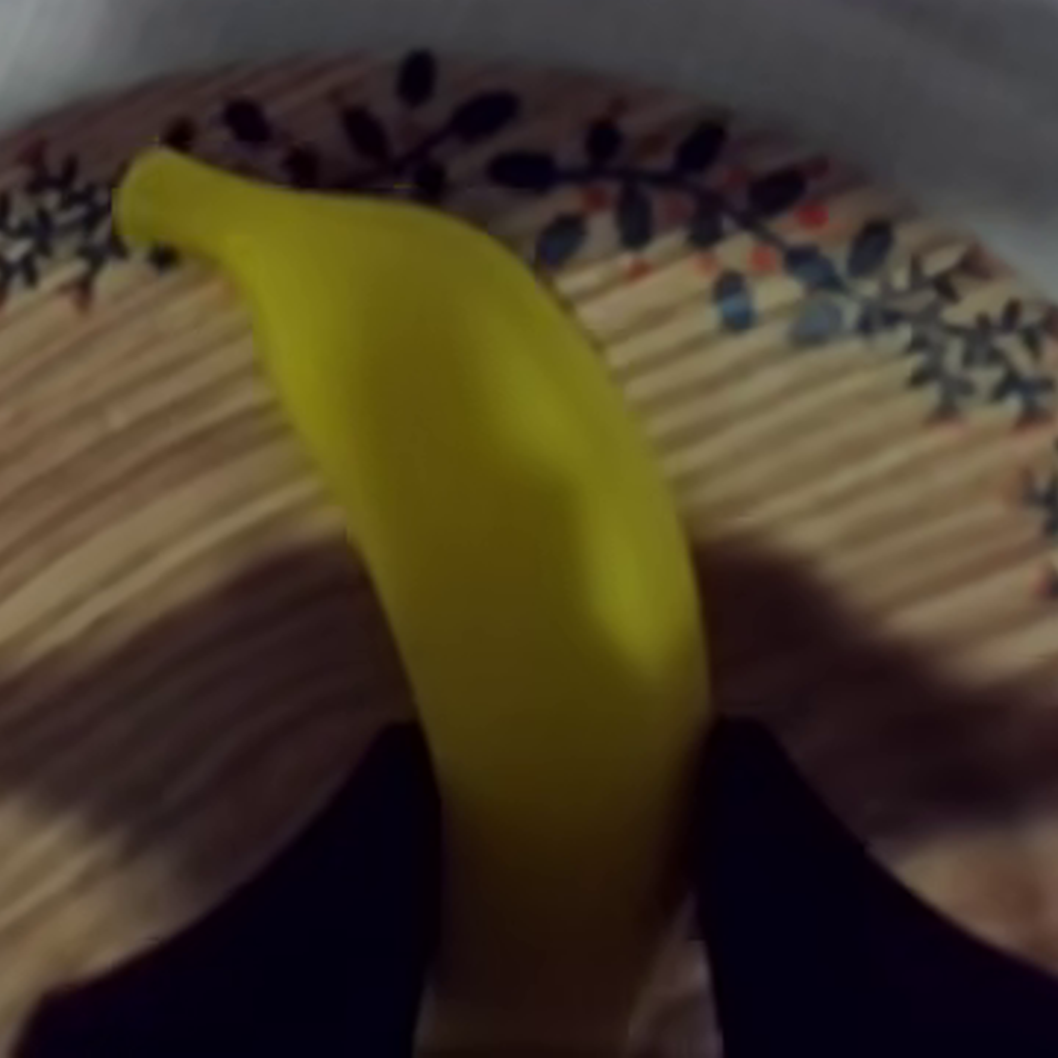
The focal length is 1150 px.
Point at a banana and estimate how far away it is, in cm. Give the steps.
Location: (477, 483)
Opposite edges: (312, 195), (655, 875)
Apparent size = sqrt((655 - 312)^2 + (875 - 195)^2) = 762 px
Physical size: about 8.5 cm
Distance = focal length * physical size / apparent size = 1150 * 8.5 / 762 = 12.8 cm
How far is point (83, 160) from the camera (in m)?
0.133
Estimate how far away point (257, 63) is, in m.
0.134
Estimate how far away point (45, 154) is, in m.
0.132
